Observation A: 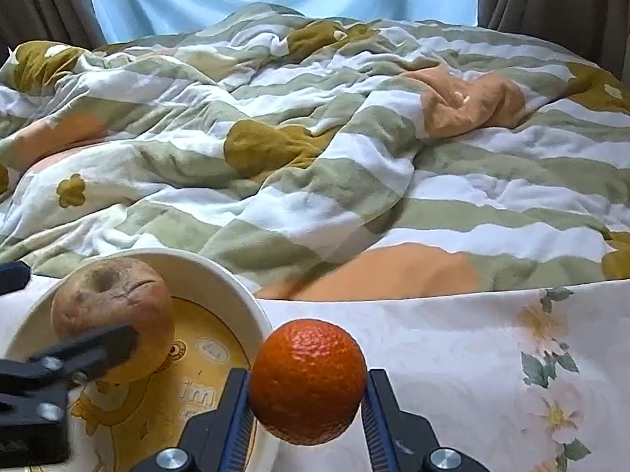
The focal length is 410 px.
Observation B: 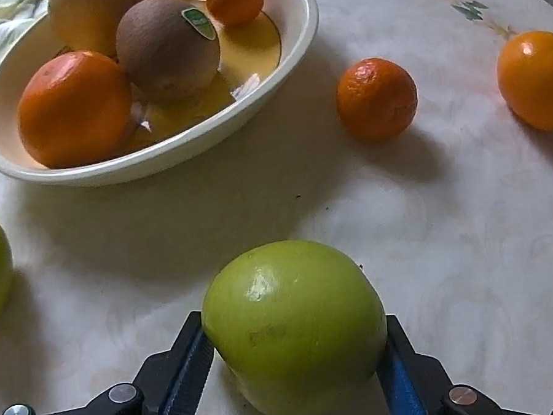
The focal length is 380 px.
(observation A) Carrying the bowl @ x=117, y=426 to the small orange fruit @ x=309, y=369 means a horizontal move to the right in the frame.
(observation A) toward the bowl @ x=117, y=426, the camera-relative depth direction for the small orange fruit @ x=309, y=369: farther
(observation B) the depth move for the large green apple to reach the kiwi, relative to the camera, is farther
